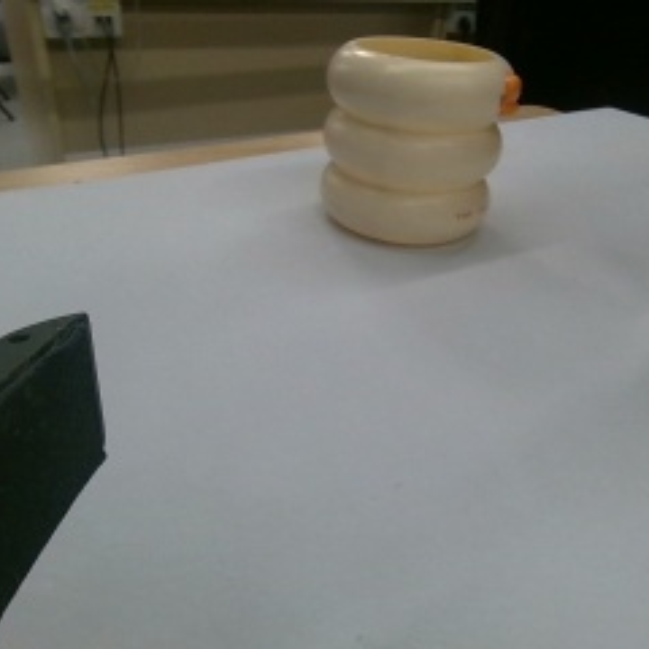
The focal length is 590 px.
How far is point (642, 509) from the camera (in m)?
0.19
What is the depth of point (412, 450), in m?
0.21
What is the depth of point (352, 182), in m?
0.33
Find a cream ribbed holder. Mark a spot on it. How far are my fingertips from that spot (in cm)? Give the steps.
Where the fingertips would meet: at (379, 335), depth ≈ 11.2 cm
Cream ribbed holder: at (425, 90), depth ≈ 28.7 cm
Ahead = object depth - fingertip depth = 28.7 - 11.2 = 17.5 cm
Right of the fingertips ≈ 3.8 cm
Down from the fingertips ≈ -11.7 cm
Total distance = √(ahead² + right² + down²) = √(17.5² + 3.8² + (-11.7)²) = 21.4 cm
